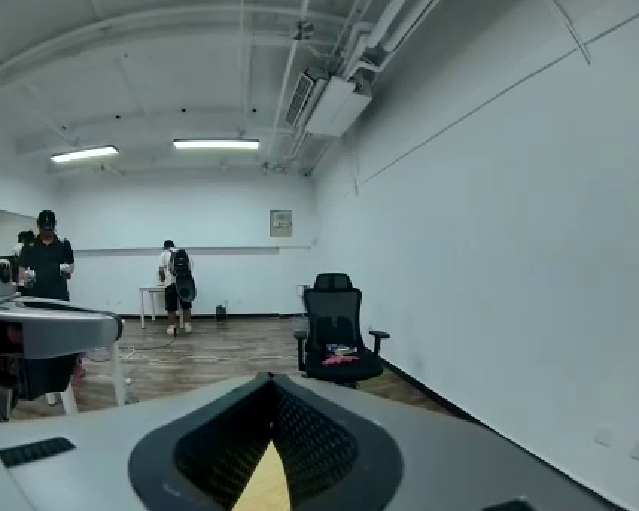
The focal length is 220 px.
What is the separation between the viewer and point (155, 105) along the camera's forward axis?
2.295 m

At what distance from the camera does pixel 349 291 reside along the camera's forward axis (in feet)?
6.592

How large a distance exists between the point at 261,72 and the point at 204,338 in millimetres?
3680

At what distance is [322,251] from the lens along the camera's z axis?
4169 millimetres

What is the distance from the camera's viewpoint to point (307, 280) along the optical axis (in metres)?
4.579

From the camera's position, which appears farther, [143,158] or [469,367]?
[143,158]

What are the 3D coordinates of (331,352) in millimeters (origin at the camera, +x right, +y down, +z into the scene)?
(109, 748, 1679)

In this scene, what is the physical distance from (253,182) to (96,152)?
9.290ft

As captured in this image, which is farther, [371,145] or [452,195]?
[371,145]

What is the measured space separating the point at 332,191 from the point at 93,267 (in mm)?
4985

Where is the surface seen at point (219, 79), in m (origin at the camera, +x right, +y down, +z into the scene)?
(-1.125, -2.216, 2.222)

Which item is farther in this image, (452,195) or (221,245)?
(221,245)

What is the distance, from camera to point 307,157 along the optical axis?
4.049 meters

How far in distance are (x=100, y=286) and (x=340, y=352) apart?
4.822 metres

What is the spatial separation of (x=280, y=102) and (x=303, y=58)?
1.945ft

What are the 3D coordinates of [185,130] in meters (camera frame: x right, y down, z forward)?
(-2.010, -2.023, 2.889)

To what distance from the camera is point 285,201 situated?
443.7 centimetres

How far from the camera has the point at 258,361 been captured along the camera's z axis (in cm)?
235.0

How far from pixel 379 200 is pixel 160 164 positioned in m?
4.023

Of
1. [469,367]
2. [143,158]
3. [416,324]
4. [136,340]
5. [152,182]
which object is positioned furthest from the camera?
[152,182]

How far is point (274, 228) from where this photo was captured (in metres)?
4.368

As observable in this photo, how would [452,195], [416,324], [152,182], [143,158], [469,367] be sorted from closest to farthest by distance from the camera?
[469,367] → [452,195] → [416,324] → [143,158] → [152,182]

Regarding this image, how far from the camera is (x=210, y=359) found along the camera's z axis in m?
2.240
